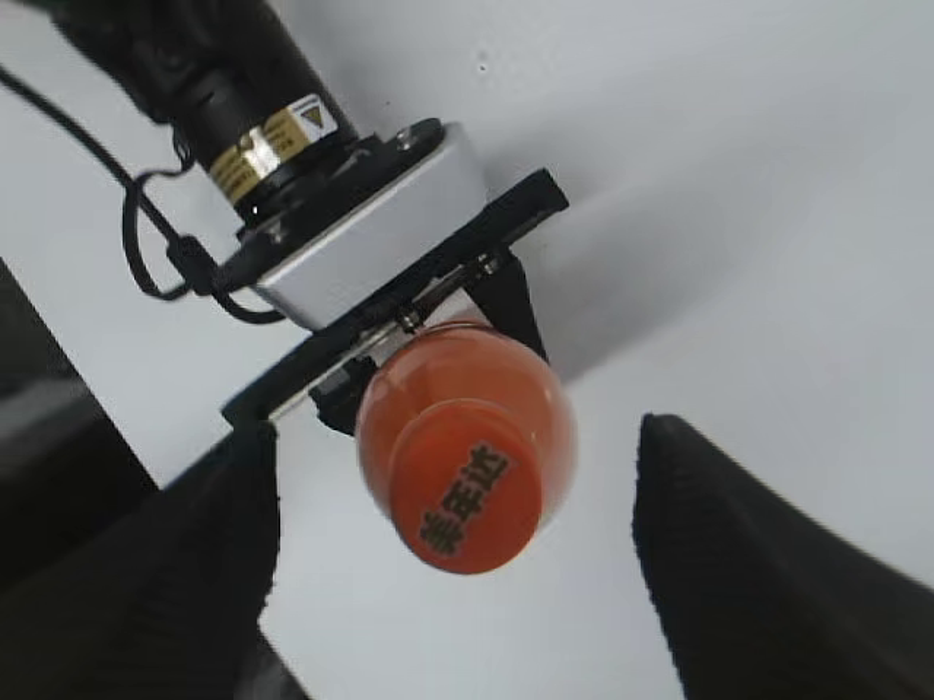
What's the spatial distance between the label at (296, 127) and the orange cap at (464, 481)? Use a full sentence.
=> The distance from the label at (296, 127) to the orange cap at (464, 481) is 6.7 inches.
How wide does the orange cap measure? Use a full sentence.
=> Measured across, the orange cap comes to 1.2 inches.
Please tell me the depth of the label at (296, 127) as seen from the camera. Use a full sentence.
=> Relative to the camera, the label at (296, 127) sits at a depth of 10.3 inches.
